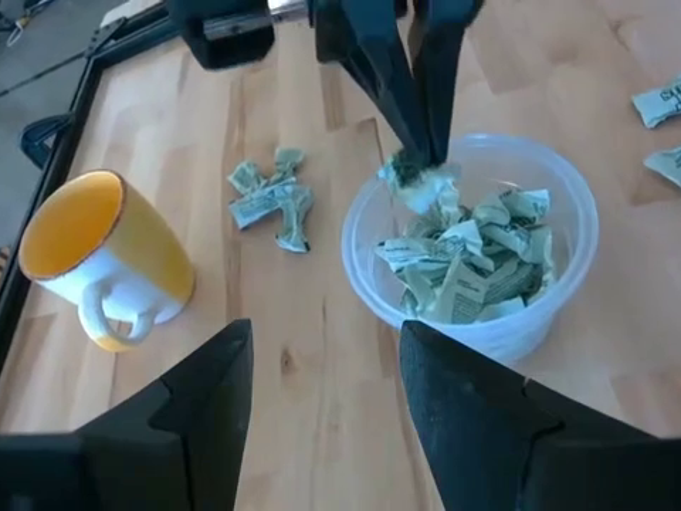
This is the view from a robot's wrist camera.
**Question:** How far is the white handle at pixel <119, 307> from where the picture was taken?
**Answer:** The camera sees the white handle at pixel <119, 307> at a depth of 12.0 inches.

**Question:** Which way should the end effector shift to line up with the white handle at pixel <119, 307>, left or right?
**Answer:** The white handle at pixel <119, 307> is positioned to the gripper's left.

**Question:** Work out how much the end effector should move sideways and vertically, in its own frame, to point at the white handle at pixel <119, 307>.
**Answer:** To center the white handle at pixel <119, 307> on the tool axis, the gripper moves 4.8 inches to the left and 3.1 inches down.

